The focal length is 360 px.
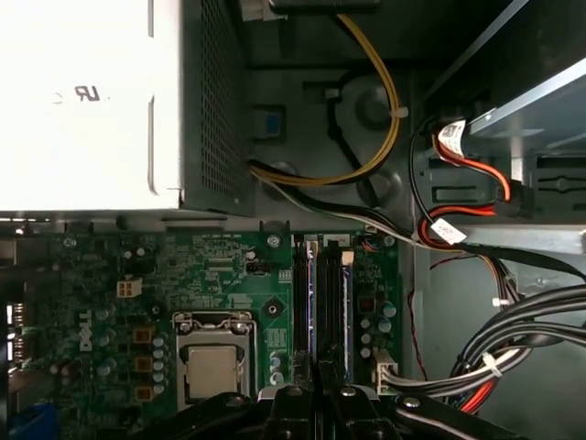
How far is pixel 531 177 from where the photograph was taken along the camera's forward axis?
233mm

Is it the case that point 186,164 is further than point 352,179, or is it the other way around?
point 352,179

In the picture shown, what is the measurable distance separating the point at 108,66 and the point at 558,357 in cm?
30.9

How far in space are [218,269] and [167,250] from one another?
3.5 centimetres

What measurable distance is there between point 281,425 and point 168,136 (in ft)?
0.25

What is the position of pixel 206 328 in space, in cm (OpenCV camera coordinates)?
(-5.4, 6.5, 22.8)

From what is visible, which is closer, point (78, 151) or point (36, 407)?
point (78, 151)

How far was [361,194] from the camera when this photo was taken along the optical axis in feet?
0.78

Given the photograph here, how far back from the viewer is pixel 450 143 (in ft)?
0.57

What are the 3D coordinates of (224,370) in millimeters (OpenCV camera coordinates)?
(-42, 91, 226)

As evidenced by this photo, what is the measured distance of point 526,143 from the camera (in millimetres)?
193

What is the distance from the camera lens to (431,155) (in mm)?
225

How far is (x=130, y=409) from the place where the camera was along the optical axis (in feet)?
0.76

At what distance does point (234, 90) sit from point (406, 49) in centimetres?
10.8

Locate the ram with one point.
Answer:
(311,297)

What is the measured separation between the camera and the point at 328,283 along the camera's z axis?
0.717 feet

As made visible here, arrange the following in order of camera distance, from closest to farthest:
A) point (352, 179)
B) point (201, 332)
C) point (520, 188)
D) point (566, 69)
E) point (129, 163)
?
1. point (129, 163)
2. point (566, 69)
3. point (520, 188)
4. point (352, 179)
5. point (201, 332)

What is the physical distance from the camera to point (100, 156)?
9.0 centimetres
